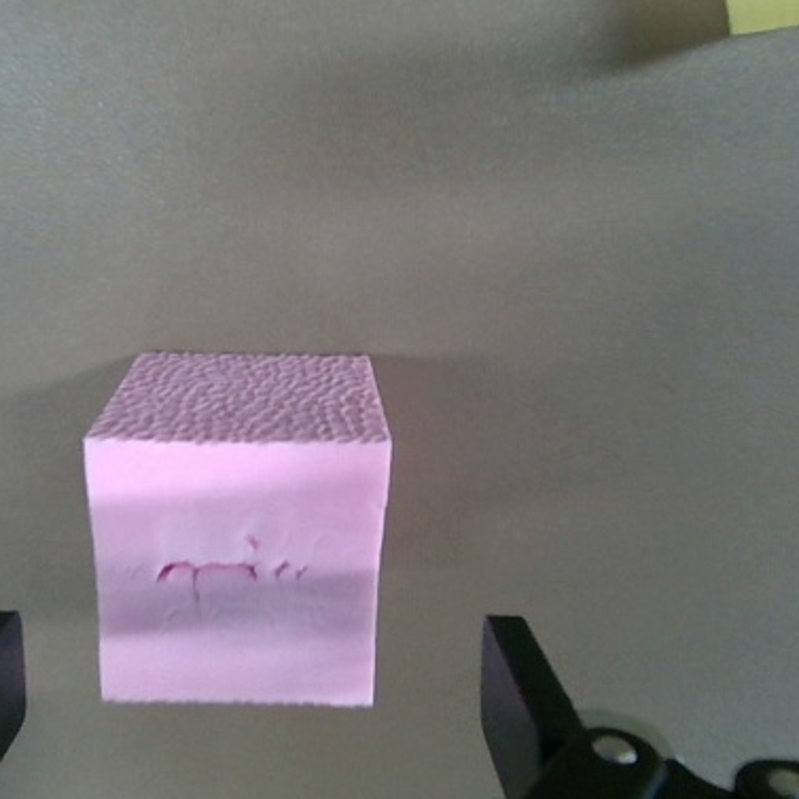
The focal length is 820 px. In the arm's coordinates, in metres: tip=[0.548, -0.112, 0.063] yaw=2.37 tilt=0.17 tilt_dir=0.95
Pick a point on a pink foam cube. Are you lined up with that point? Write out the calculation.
Pink foam cube: at (238, 524)
Going straight down, the gripper lands at: (253, 633)
Error right in the image ≈ -0.002 m
Error up in the image ≈ 0.025 m
Image right, in the arm's axes = (cos(yaw), sin(yaw)) = (cos(2.37), sin(2.37)) = (-0.717, 0.697)
Image up, in the arm's axes = (-sin(yaw), cos(yaw)) = (-0.697, -0.717)
Move = error right × image right + error up × image up = -0.002 × (-0.717, 0.697) + 0.025 × (-0.697, -0.717) = (-0.016, -0.019) m
Goal = tip + move = (0.548, -0.112) + (-0.016, -0.019) = (0.532, -0.131) m
Length of the move = √((-0.016)² + (-0.019)²) = 0.025 m
Lined up (within 0.02 m)? 0.025 ≥ 0.02, so no
